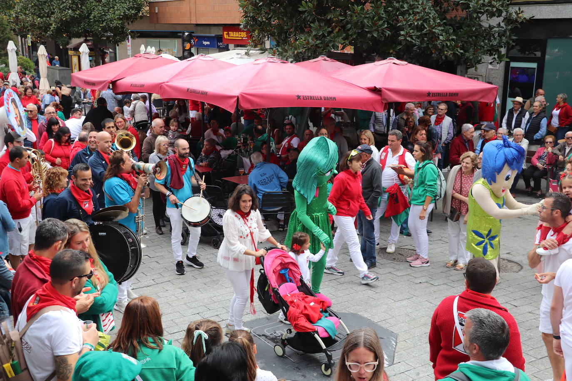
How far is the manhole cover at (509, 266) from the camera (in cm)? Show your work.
Opposite edges: (498, 265), (522, 266)
True size ≈ 36.0 cm
Size in the image = √((522 - 498)² + (266 - 265)²) = 24 px
Focal length ≈ 570 px
Distance = focal length · true size / size in the image = 570 · 36.0 / 24 = 855.0 cm
